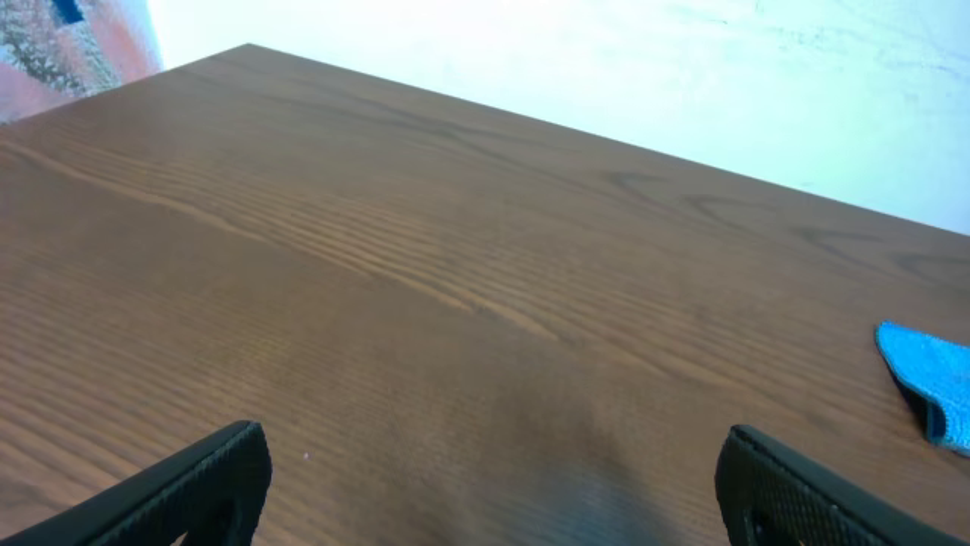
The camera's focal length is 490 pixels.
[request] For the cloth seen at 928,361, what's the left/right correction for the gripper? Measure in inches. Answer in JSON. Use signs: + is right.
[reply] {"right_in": 12.5}
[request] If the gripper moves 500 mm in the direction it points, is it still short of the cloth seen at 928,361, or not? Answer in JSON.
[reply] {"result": false}
